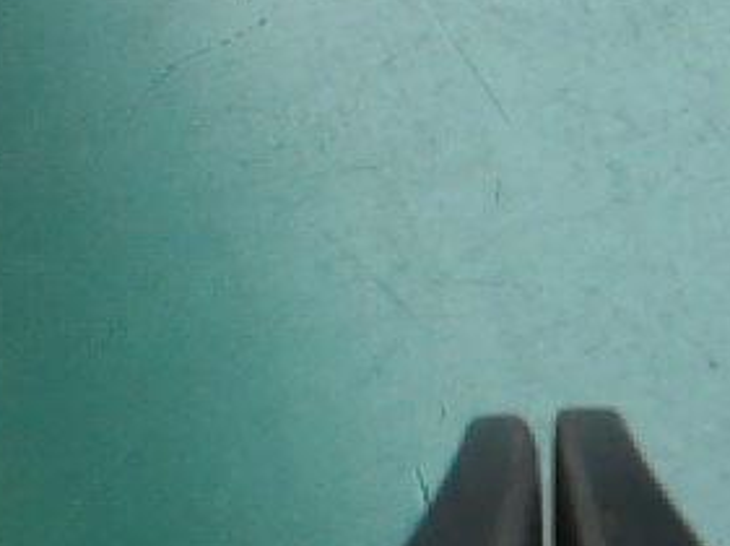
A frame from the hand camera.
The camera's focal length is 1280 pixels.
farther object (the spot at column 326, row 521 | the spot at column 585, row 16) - the spot at column 585, row 16
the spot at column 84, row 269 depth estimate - 294 millimetres
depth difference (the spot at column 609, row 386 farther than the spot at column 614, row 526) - 168 millimetres
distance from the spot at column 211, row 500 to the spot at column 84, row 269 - 63 millimetres
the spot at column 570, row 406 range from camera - 261 millimetres
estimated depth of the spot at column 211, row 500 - 264 millimetres
